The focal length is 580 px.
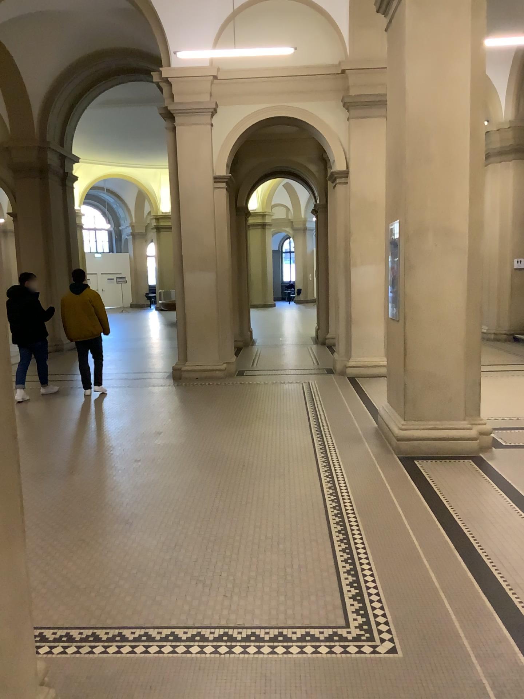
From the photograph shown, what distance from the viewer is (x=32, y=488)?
4.44 metres

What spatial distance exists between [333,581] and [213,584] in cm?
63

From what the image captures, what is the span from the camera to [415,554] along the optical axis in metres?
3.31

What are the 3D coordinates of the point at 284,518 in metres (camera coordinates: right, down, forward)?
(0.15, 1.17, 3.83)

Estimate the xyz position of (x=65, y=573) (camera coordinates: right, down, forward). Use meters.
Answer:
(-1.08, 1.27, 3.19)

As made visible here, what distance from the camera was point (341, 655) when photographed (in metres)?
2.47

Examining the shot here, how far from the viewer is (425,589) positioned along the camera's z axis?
9.63 ft

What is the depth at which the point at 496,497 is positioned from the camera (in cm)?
408

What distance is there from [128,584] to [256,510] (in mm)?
1138

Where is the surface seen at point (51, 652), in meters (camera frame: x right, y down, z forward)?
(-0.92, 1.37, 2.55)

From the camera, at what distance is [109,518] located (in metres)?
3.88

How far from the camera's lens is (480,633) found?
8.46 ft

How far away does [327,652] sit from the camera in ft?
8.18

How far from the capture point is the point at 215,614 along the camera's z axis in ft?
9.16
